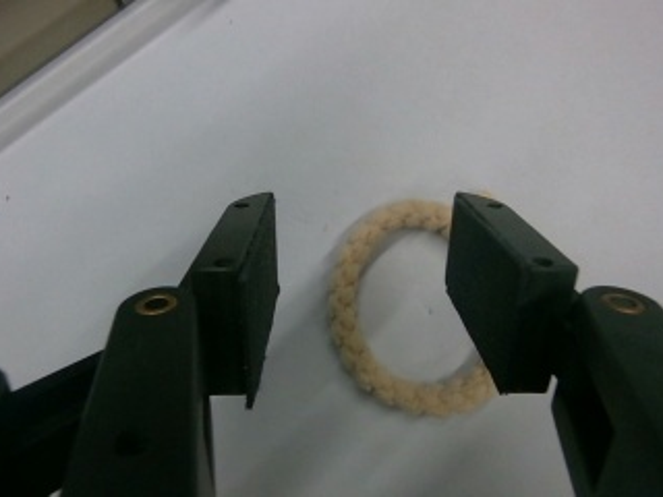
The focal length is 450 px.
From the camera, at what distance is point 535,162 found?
139 millimetres

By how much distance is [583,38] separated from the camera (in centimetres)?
14.7

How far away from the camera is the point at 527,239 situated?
0.266 feet

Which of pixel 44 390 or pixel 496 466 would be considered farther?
pixel 496 466

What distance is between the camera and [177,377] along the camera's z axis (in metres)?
0.062

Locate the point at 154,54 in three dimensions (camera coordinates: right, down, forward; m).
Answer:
(-0.058, -0.063, 0.146)

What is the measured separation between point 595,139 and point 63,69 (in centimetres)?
17.1

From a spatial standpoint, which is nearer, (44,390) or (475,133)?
(44,390)

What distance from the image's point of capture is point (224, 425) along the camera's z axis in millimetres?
125

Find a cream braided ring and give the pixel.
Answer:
(344, 303)

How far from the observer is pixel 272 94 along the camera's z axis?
0.471ft

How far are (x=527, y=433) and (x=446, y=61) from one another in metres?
0.116

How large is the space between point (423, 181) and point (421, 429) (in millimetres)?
72

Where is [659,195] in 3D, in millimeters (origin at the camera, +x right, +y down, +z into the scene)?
(101, -16, 136)

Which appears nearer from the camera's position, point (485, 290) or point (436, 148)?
point (485, 290)

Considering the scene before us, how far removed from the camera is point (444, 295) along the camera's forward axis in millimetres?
131

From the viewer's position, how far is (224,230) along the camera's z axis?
0.092 meters

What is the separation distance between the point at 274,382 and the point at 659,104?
0.486ft
